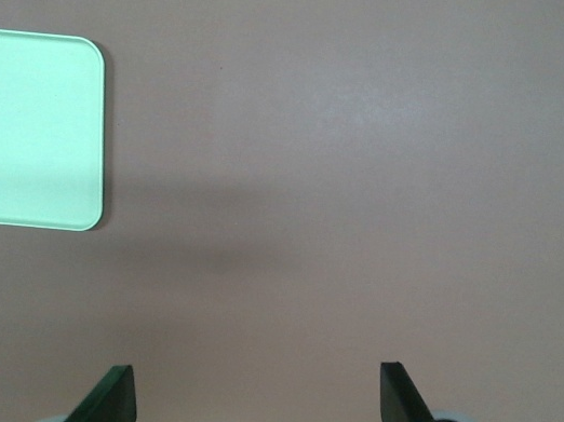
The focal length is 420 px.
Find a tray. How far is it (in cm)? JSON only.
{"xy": [19, 94], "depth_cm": 57.0}
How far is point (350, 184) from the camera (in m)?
0.591
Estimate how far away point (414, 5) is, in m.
0.545
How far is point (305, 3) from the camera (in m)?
0.546
